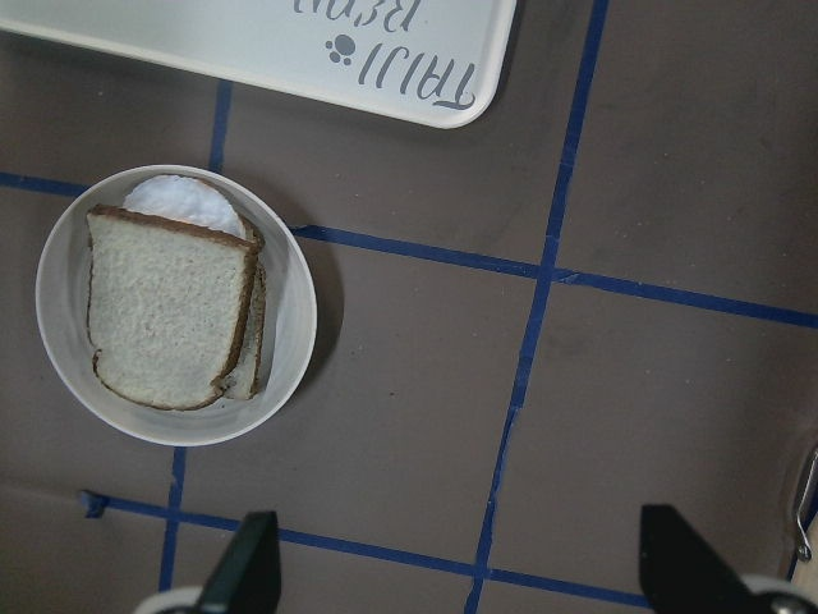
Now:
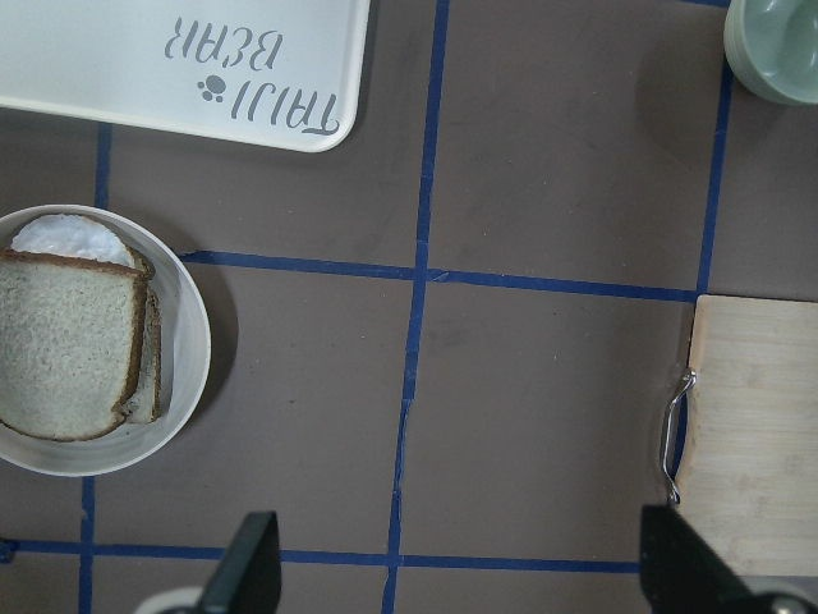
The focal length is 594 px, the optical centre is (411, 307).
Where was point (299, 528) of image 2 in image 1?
[385, 525]
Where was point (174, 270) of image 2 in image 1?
[284, 244]
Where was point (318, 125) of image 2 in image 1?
[452, 98]
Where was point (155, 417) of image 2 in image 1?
[252, 395]
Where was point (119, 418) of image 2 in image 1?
[217, 393]
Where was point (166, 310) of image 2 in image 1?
[273, 285]
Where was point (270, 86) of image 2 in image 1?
[403, 50]
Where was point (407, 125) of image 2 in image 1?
[551, 105]
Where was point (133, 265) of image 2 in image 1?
[244, 236]
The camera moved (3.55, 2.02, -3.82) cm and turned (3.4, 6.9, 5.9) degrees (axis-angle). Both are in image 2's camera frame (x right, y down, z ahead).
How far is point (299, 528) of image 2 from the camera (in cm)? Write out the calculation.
In image 1: (385, 525)
Lens distortion: small
Corrected for the turn = (385, 525) rotated by (-3.4, -6.9, -5.9) degrees = (337, 574)
Disparity in y = 574 − 528 = 46 px
Pixels from centre = 574 − 307 = 267 px
Depth = (focal length × move down − pixels from centre × move ahead) / disparity = (594 × 2.02 − 267 × (-3.82)) / 46 = (1199.88 − (-1019.94)) / 46 = 2219.82 / 46 = 48.3 cm
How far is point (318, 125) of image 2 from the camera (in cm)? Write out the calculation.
In image 1: (452, 98)
Lens distortion: small
Corrected for the turn = (452, 98) rotated by (-3.4, -6.9, -5.9) degrees = (361, 137)
Disparity in x = 361 − 318 = 43 px
Pixels from centre = 361 − 411 = -50 px
Depth = (focal length × move right − pixels from centre × move ahead) / disparity = (594 × 3.55 − (-50) × (-3.82)) / 43 = (2108.7 − 191) / 43 = 1917.7 / 43 = 44.6 cm
